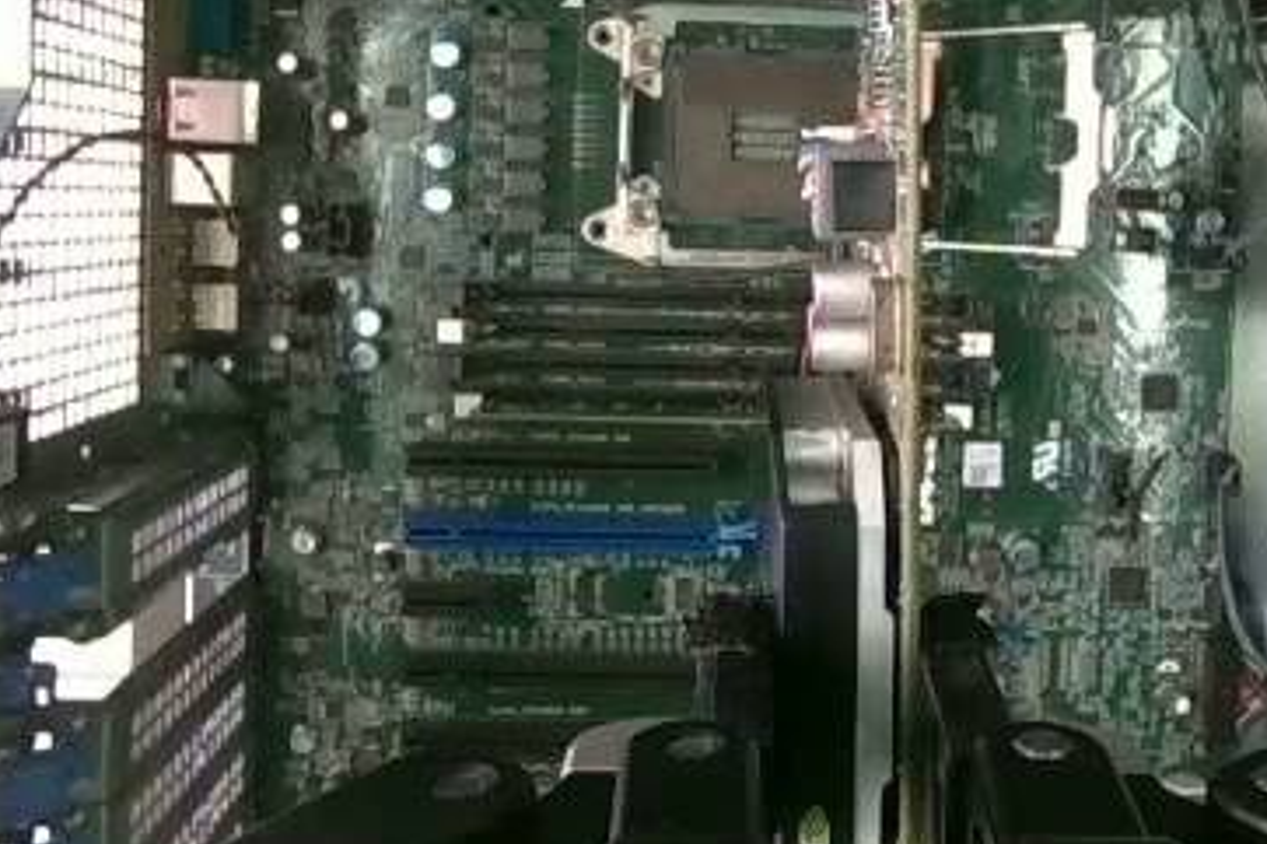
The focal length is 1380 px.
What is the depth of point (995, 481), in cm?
41.2
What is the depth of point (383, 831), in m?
0.093
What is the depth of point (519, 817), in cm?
9.8
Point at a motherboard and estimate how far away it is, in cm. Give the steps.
Position in the image: (505, 295)
Opposite edges: (180, 310), (1226, 329)
Span in pixels = sqrt((1226 - 180)^2 + (329 - 310)^2) = 1046 px
Physical span ≈ 30.4 cm
Distance = focal length * physical span / span in pixels = 1380 * 30.4 / 1046 = 40.1 cm
